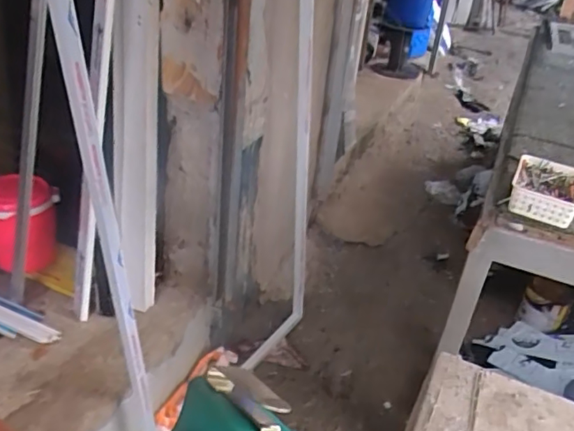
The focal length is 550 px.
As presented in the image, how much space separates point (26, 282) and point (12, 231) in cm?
17.5

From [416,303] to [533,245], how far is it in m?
1.134

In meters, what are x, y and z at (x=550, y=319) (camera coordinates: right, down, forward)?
(0.971, 0.381, 1.964)

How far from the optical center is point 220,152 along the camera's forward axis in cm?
147.0

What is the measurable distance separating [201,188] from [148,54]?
37.7 centimetres

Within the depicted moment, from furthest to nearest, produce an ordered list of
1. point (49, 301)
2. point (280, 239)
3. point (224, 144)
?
point (280, 239), point (49, 301), point (224, 144)

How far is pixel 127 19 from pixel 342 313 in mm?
1308

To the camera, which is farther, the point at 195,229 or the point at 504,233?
the point at 195,229

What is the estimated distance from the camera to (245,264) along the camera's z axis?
1739mm

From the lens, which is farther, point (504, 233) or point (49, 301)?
point (49, 301)

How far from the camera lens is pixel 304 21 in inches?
51.26

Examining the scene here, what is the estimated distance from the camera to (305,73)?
4.623ft

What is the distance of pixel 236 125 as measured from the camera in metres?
1.370

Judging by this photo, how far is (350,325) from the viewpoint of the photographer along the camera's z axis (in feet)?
6.965

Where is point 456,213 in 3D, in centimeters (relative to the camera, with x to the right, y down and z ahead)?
(85.0, -0.9, 271.5)

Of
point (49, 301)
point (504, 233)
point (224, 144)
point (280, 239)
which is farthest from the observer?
point (280, 239)

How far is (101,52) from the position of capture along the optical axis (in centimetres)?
128.4

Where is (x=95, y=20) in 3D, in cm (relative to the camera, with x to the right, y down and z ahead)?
(-41.1, -42.0, 123.2)

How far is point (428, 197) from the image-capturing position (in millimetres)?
2767

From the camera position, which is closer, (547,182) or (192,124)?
(547,182)

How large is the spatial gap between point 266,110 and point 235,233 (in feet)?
1.189

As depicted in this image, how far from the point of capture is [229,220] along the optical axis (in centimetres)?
156.2

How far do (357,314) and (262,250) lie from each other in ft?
1.775
